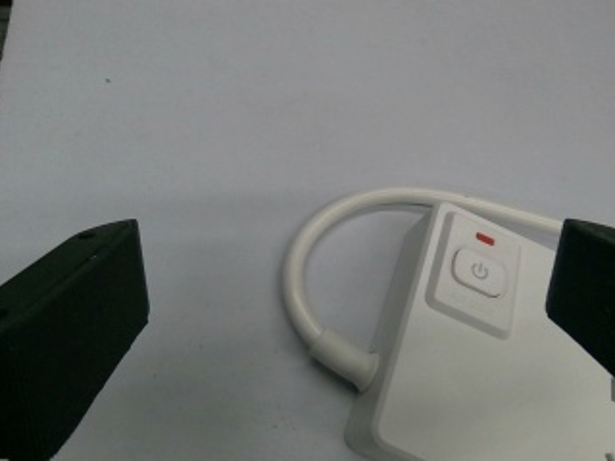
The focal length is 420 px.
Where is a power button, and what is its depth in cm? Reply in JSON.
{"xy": [479, 271], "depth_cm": 13.7}
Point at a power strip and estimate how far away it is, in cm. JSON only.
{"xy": [491, 390], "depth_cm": 12.2}
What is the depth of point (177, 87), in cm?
18.2
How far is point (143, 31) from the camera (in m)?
0.192
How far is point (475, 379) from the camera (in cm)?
12.3
